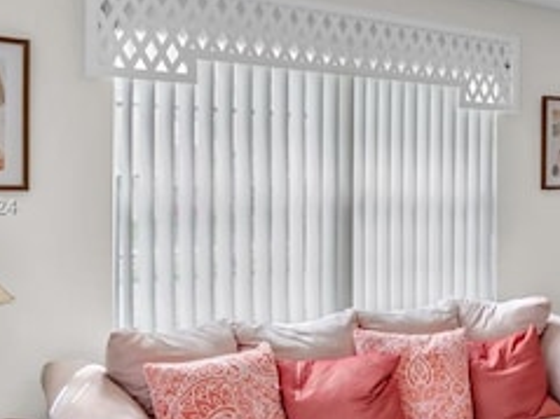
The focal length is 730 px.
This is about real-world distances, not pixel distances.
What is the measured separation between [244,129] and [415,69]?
901 mm

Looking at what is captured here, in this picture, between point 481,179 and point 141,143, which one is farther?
point 481,179

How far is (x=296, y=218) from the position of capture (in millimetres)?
3282

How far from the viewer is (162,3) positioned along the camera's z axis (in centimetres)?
302

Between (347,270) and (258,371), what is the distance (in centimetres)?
88

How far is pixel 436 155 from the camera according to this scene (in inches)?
141

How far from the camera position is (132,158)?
10.0 feet

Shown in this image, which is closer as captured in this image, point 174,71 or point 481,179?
point 174,71

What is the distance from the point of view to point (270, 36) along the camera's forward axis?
317cm

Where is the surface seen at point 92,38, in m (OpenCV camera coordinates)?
(-0.65, -0.63, 2.94)

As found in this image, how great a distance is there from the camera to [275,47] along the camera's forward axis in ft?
10.5

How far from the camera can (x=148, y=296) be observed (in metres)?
3.07

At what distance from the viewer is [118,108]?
3042mm

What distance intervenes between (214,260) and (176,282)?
0.54ft

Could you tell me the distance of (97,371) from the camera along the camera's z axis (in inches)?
108

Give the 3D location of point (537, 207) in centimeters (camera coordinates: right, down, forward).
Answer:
(142, -1, 385)

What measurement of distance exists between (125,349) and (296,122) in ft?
3.87

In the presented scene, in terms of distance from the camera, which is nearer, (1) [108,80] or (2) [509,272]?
(1) [108,80]

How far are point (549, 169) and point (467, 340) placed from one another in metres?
1.31

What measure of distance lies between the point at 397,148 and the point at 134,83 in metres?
1.20

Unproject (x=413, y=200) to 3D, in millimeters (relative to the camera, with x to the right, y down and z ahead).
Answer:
(654, -47, 3539)
